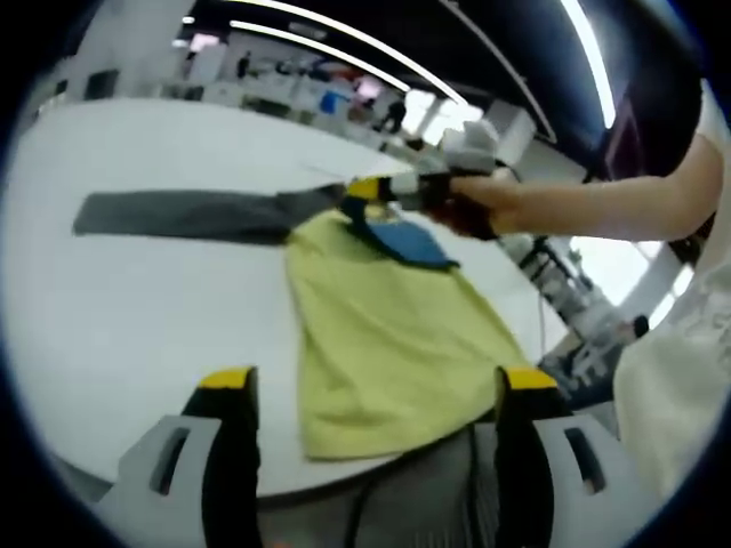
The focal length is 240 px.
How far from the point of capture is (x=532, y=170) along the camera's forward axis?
3993 mm

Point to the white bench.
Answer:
[126,308]

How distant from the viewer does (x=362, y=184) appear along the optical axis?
290mm

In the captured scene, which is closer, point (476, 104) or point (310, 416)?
point (310, 416)

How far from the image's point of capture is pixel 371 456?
0.140 m

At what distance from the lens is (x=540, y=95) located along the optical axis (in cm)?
253.9

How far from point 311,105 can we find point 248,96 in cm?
66.7

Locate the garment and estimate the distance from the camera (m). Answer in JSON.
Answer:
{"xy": [388, 341], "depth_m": 0.238}

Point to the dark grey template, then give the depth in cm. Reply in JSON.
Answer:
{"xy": [184, 214], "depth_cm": 22.2}

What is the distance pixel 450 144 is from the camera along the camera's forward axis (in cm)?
24.8

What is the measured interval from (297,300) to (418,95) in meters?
7.017

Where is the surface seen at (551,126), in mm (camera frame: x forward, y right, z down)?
(3164, 3398, -2719)

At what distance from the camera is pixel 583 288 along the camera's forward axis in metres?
0.617

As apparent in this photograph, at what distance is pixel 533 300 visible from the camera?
1.987 ft

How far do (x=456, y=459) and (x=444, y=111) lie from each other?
6.606 metres

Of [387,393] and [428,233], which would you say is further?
[428,233]

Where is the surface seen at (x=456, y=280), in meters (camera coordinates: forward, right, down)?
(0.420, 0.146, 0.024)

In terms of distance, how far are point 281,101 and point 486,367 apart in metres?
2.541

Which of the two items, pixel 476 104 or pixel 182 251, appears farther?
pixel 476 104

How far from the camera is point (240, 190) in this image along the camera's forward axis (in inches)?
12.65
